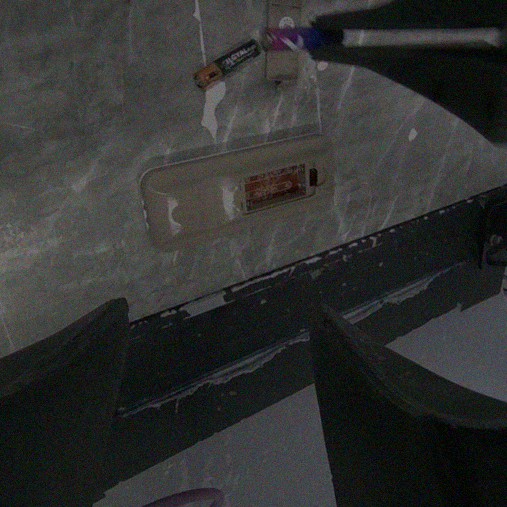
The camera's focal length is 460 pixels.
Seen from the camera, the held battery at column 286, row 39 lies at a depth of 201 millimetres.
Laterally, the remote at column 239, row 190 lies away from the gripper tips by 6 millimetres right.
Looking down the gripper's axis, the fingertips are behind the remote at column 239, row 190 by 122 millimetres.
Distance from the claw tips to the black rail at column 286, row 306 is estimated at 209 millimetres.
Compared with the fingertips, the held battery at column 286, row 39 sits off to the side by 27 millimetres right.
